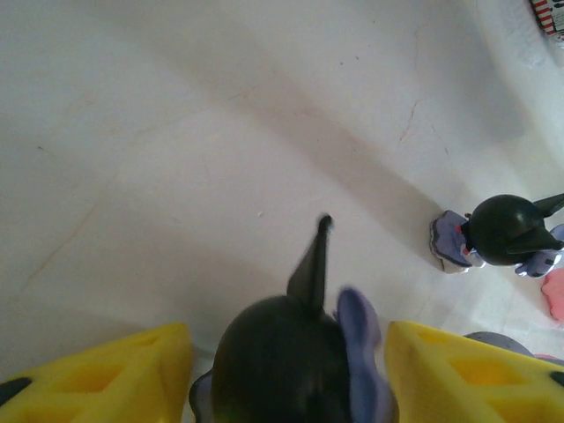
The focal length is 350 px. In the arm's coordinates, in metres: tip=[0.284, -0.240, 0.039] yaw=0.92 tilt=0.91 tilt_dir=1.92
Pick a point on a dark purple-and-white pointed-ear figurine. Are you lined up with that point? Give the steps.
Dark purple-and-white pointed-ear figurine: pixel (291, 358)
Going straight down, the gripper lands at: (288, 339)
Offset right in the picture ~ -0.014 m
Offset up in the picture ~ -0.001 m
Picture right, in the arm's axes = (cos(yaw), sin(yaw)) = (cos(0.92), sin(0.92)) = (0.606, 0.796)
Picture up, in the arm's axes = (-sin(yaw), cos(yaw)) = (-0.796, 0.606)
Move = offset right * picture right + offset up * picture up = -0.014 * (0.606, 0.796) + (-0.001) * (-0.796, 0.606) = (-0.008, -0.012) m
Goal = tip + move = (0.284, -0.240) + (-0.008, -0.012) = (0.276, -0.252) m
Length of the move = sqrt((-0.008)**2 + (-0.012)**2) = 0.014 m
Lined up (within 0.02 m)? 0.014 < 0.02, so yes
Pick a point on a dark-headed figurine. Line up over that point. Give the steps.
Dark-headed figurine: pixel (507, 233)
Going straight down, the gripper lands at: (288, 339)
Offset right in the picture ~ 0.104 m
Offset up in the picture ~ 0.039 m
Picture right, in the arm's axes = (cos(yaw), sin(yaw)) = (cos(0.92), sin(0.92)) = (0.606, 0.796)
Picture up, in the arm's axes = (-sin(yaw), cos(yaw)) = (-0.796, 0.606)
Move = offset right * picture right + offset up * picture up = 0.104 * (0.606, 0.796) + 0.039 * (-0.796, 0.606) = (0.032, 0.106) m
Goal = tip + move = (0.284, -0.240) + (0.032, 0.106) = (0.316, -0.134) m
Length of the move = sqrt(0.032**2 + 0.106**2) = 0.111 m
Lined up to begin with (within 0.02 m)? 0.111 >= 0.02, so no
